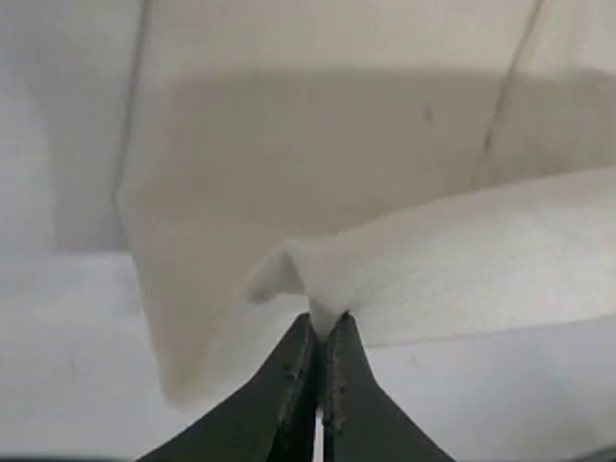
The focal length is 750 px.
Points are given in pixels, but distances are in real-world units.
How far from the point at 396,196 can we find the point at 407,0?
7.3 centimetres

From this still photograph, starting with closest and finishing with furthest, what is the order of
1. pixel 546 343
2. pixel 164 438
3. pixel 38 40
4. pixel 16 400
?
pixel 38 40
pixel 16 400
pixel 164 438
pixel 546 343

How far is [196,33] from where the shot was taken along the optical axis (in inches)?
8.28

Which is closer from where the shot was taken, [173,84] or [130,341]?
[173,84]

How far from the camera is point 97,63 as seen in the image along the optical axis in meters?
0.201

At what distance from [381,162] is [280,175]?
4.2 cm

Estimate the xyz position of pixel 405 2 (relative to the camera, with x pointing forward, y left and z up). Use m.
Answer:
(0.242, -0.032, 0.074)

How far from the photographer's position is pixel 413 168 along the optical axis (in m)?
0.282

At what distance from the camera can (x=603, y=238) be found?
0.655ft

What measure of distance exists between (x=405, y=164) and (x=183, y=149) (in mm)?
90

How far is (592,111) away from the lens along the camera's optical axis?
12.81 inches

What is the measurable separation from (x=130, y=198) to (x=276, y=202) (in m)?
0.051

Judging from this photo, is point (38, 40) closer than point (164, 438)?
Yes

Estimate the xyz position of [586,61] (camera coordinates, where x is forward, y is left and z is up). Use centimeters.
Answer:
(30.7, -11.7, 7.1)

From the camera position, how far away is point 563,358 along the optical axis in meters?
0.435

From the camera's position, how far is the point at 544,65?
0.964ft

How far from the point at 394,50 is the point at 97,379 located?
149mm

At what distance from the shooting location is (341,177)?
0.868 feet

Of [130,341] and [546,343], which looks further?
[546,343]

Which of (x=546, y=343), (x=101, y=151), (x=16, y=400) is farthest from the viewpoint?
(x=546, y=343)

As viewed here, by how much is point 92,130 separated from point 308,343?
0.367ft

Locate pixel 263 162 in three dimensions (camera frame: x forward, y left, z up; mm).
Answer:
(245, 14, 22)

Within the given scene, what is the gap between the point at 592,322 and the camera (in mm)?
431
